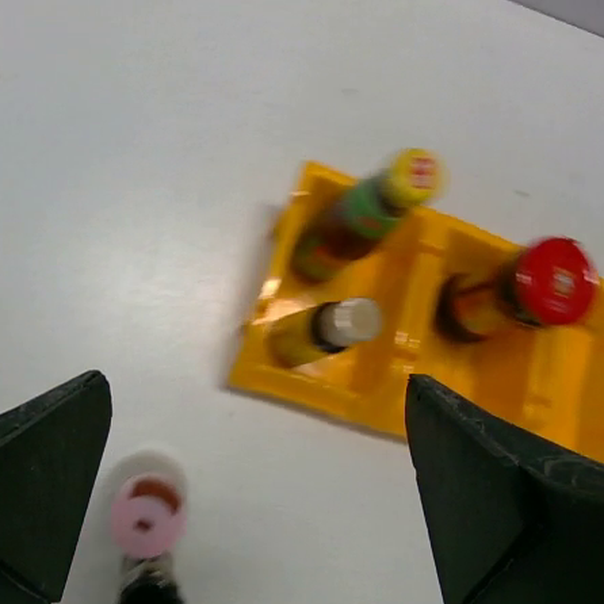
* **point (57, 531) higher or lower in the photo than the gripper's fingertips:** Lower
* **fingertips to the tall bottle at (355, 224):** 22.2 centimeters
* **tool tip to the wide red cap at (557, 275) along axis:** 18.6 centimeters
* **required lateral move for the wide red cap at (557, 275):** Right
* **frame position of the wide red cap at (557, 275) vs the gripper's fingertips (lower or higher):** Higher
